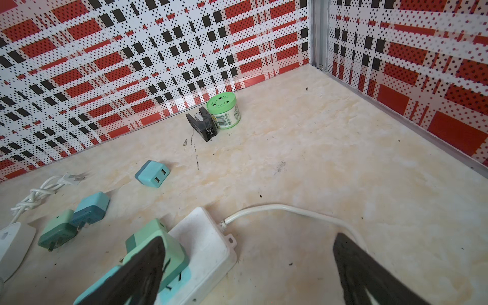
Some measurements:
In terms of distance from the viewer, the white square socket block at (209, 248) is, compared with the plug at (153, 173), closer.
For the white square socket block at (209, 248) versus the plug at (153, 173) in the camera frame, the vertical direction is down.
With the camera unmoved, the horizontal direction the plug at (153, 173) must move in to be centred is right.
